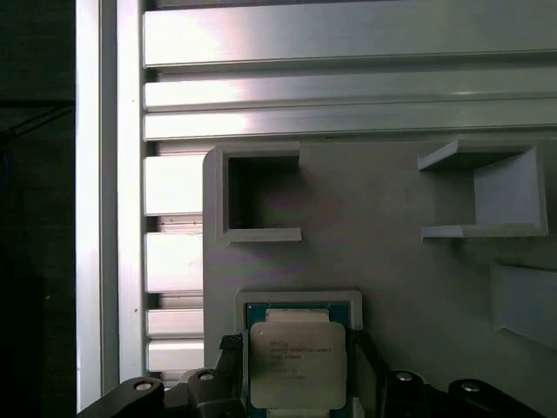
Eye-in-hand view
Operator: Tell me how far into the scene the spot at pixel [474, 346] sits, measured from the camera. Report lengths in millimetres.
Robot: 167
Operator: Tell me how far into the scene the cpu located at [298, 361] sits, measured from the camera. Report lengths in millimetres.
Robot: 150
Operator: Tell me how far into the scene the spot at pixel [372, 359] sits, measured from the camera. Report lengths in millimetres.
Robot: 127
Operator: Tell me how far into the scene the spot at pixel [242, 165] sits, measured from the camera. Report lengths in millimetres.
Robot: 152
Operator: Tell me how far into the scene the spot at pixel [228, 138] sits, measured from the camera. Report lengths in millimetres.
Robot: 183
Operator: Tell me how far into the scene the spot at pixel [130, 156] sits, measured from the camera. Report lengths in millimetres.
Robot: 184
